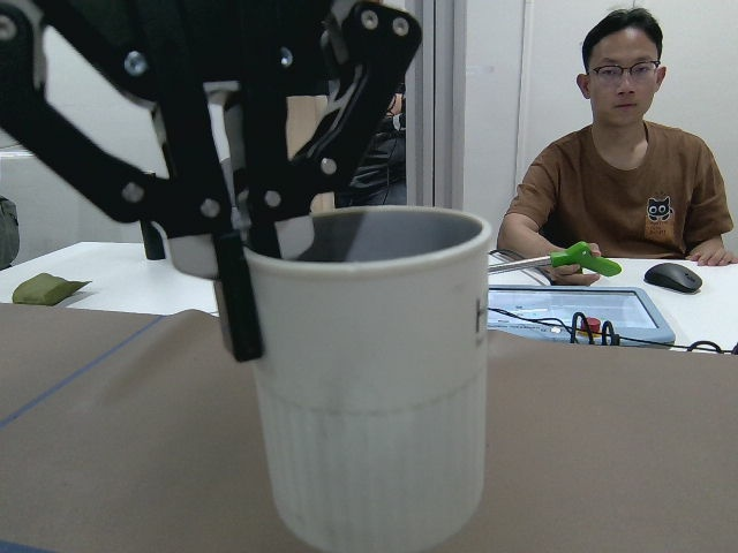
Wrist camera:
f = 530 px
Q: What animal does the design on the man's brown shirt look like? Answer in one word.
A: Cat
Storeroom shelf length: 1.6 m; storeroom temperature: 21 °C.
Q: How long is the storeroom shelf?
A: The storeroom shelf is 1.6 m long.
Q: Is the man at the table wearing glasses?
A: Yes, he is wearing glasses.
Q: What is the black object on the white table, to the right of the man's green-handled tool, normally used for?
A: It is a computer mouse, used to move a pointer and click on things on a screen.
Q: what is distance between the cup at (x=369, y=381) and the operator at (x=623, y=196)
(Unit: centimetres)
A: approx. 141.2 centimetres
